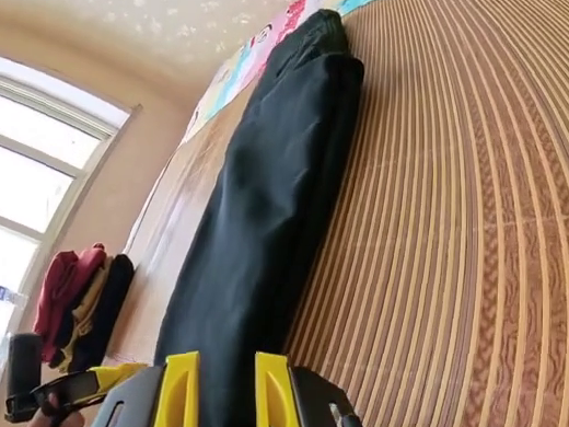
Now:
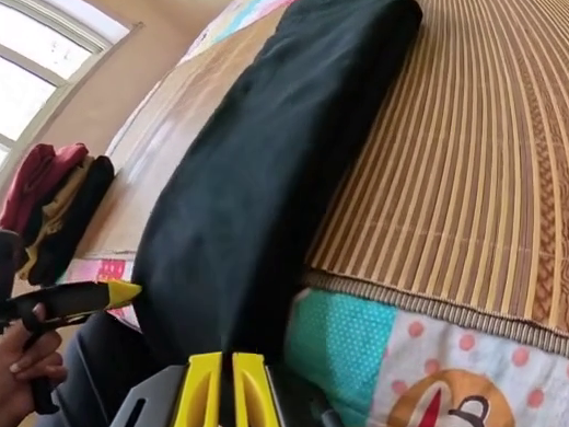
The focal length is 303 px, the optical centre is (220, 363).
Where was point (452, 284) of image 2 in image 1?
[382, 422]
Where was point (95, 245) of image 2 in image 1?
[122, 345]
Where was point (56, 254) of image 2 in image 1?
[89, 353]
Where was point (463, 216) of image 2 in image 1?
[400, 346]
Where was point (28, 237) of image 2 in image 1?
[62, 339]
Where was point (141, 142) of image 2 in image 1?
[152, 240]
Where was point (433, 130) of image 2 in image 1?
[381, 238]
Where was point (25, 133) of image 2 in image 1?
[52, 225]
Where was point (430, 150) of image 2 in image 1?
[376, 266]
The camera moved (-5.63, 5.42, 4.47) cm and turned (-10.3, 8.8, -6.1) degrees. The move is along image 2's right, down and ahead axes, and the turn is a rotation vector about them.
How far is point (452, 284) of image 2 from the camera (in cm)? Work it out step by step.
Match in image 1: (382, 422)
Lens distortion: too large to triangulate
Depth ≈ 12.7 cm
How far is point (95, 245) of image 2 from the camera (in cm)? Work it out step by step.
Match in image 1: (122, 345)
Lens distortion: too large to triangulate
Depth ≈ 53.1 cm
